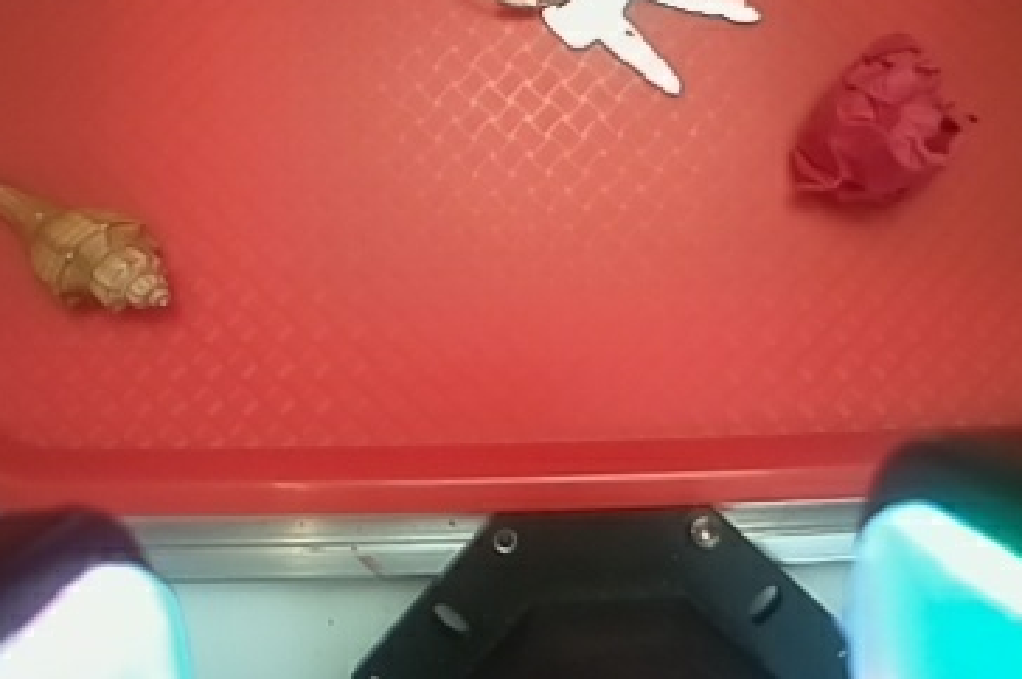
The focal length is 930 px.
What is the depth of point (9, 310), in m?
0.301
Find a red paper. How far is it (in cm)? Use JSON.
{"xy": [880, 122], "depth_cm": 29.4}
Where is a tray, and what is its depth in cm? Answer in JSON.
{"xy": [518, 461], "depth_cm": 29.0}
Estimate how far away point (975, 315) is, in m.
0.306
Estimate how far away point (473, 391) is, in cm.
30.1
